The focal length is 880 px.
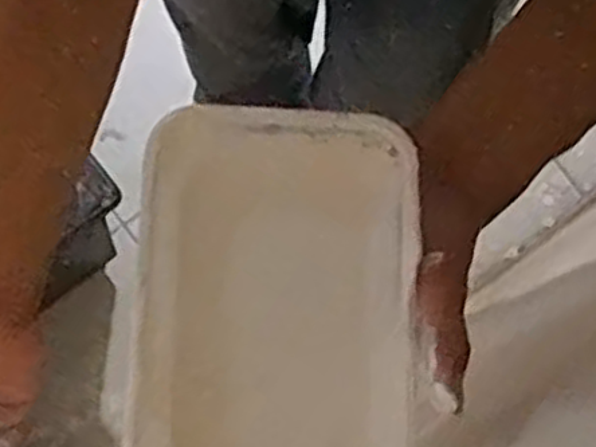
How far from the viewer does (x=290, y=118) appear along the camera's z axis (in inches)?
15.34

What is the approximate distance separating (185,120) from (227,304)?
0.08m

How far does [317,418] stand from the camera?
382 mm

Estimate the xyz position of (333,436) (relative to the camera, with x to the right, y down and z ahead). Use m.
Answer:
(0.015, 0.092, 0.378)

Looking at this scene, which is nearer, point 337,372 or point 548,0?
point 337,372

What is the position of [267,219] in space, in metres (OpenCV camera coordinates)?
(-0.013, -0.002, 0.397)

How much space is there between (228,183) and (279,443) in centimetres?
11.6

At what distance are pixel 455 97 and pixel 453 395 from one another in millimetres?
162

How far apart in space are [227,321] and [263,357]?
2.3 cm

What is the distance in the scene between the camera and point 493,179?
0.42 meters

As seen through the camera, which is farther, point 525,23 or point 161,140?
point 525,23

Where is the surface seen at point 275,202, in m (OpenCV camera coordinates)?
(-0.010, -0.009, 0.397)

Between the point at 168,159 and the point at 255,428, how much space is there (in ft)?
0.40

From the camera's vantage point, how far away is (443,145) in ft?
1.41

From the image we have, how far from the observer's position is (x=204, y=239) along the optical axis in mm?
391

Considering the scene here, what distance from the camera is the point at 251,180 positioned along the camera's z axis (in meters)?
0.40

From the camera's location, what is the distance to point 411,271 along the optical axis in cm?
36.9

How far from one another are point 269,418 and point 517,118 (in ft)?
0.60

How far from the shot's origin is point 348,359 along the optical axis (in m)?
0.39

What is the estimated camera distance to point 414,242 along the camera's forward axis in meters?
0.37

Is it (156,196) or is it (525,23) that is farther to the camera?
(525,23)
